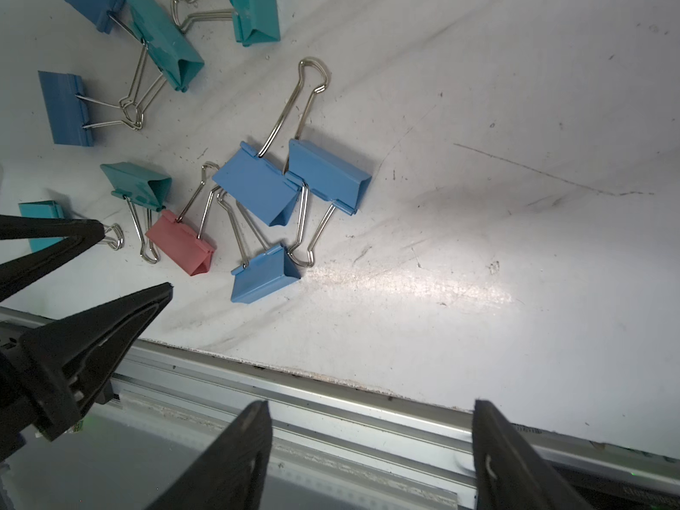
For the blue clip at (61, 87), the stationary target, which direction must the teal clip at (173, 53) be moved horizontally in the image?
left

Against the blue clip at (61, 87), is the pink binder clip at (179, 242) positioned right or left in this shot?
right

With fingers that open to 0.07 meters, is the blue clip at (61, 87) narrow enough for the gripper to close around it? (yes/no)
Yes

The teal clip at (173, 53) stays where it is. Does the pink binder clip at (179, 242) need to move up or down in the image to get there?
up

